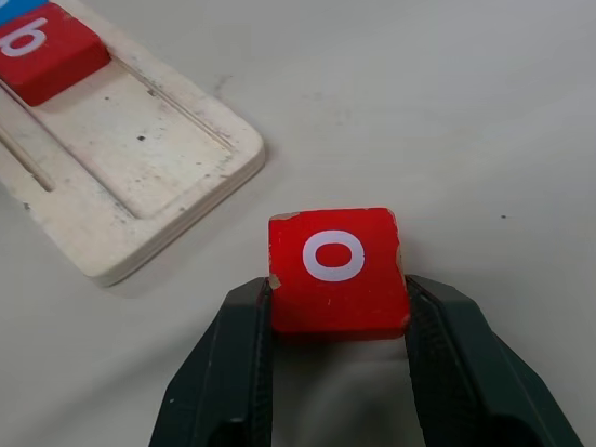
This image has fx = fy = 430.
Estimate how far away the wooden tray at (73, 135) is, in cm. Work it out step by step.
Physical span ≈ 6.0 cm
Edge pixels: (10, 192), (158, 61)
Span in the image = √((158 − 10)² + (192 − 61)²) = 198 px
Depth = focal length × physical span / span in the image = 430 × 6.0 / 198 = 13.0 cm
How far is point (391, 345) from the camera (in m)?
0.097
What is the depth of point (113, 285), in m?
0.103
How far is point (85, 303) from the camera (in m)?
0.102
